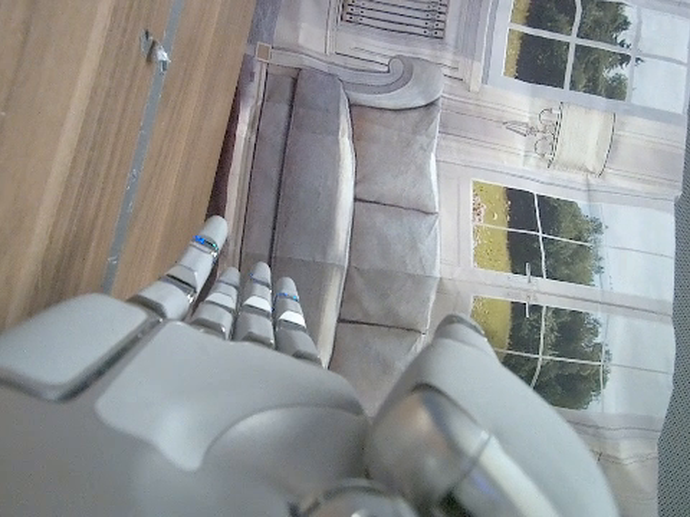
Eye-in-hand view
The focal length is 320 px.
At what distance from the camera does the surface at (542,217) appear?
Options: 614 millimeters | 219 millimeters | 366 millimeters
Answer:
614 millimeters
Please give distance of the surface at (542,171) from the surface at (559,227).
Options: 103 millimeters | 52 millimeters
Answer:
103 millimeters
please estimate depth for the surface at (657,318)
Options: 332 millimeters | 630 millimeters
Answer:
630 millimeters
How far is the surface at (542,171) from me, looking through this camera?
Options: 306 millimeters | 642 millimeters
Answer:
642 millimeters
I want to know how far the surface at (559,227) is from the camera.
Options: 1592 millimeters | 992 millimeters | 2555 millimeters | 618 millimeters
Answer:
618 millimeters
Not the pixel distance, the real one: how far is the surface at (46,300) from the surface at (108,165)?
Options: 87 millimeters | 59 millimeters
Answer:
87 millimeters
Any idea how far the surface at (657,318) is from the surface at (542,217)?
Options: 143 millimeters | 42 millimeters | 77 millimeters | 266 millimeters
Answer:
266 millimeters
